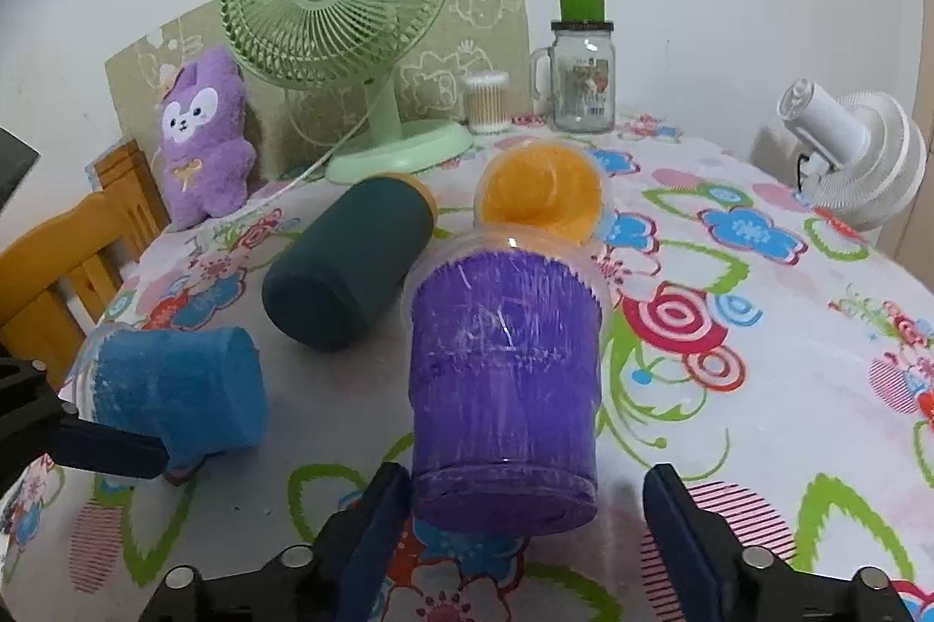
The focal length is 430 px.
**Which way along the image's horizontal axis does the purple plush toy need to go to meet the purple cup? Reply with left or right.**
Right.

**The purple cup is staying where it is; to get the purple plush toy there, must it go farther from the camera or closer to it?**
Closer.

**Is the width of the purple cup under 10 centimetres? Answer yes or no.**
Yes.

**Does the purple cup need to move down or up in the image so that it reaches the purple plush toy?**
Up.

